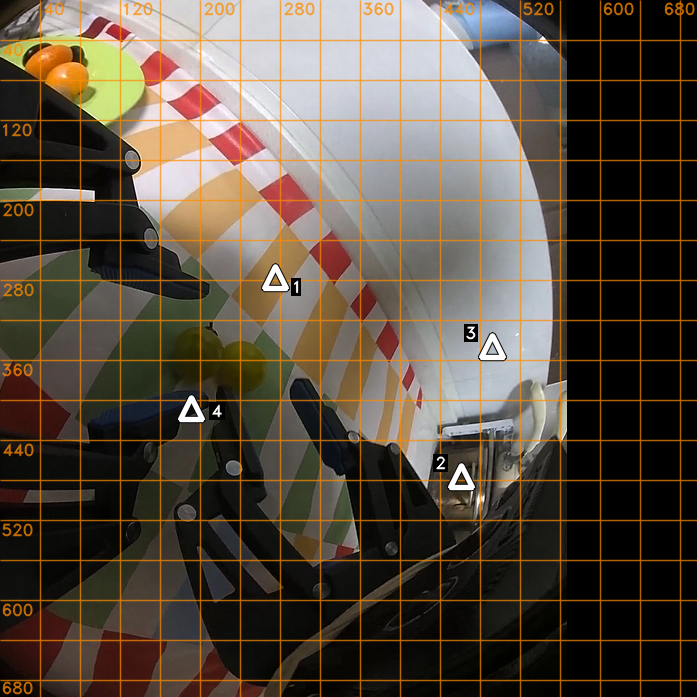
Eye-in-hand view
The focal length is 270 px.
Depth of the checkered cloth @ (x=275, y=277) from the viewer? That's 210 mm.
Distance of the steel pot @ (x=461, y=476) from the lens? Roughly 372 mm from the viewpoint.
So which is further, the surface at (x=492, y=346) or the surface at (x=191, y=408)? The surface at (x=492, y=346) is farther.
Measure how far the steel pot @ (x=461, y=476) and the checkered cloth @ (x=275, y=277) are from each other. Roughly 463 mm in a straight line.
